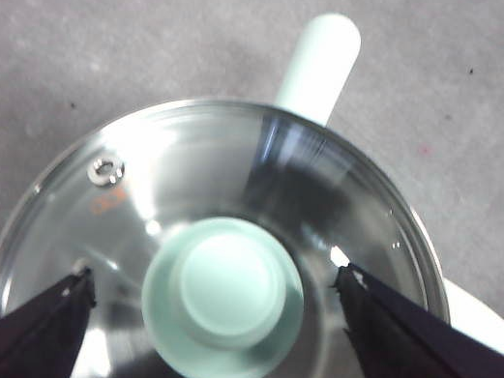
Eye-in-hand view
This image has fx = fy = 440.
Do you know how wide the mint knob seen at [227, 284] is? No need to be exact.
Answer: My estimate is 48 mm.
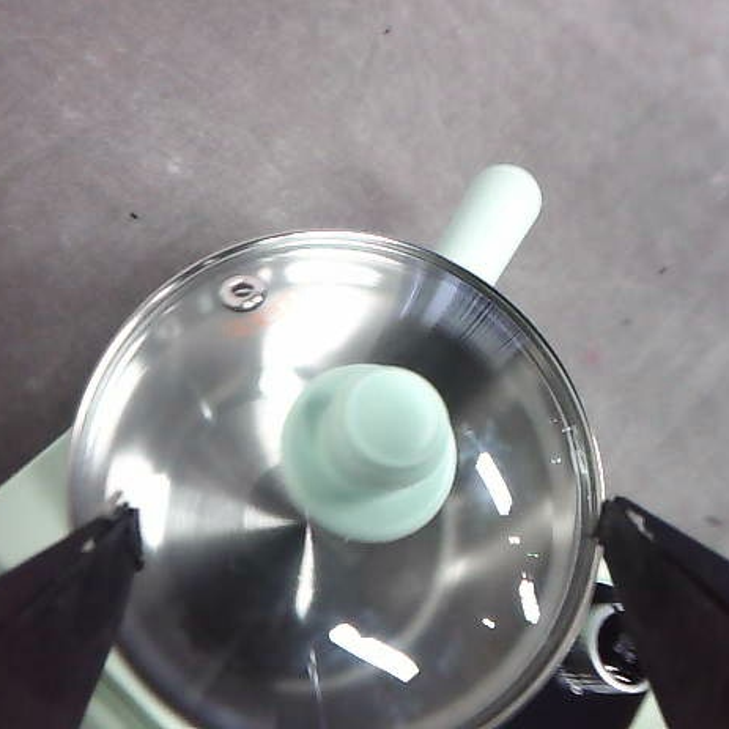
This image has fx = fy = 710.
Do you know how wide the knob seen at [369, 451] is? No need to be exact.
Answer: My estimate is 50 mm.
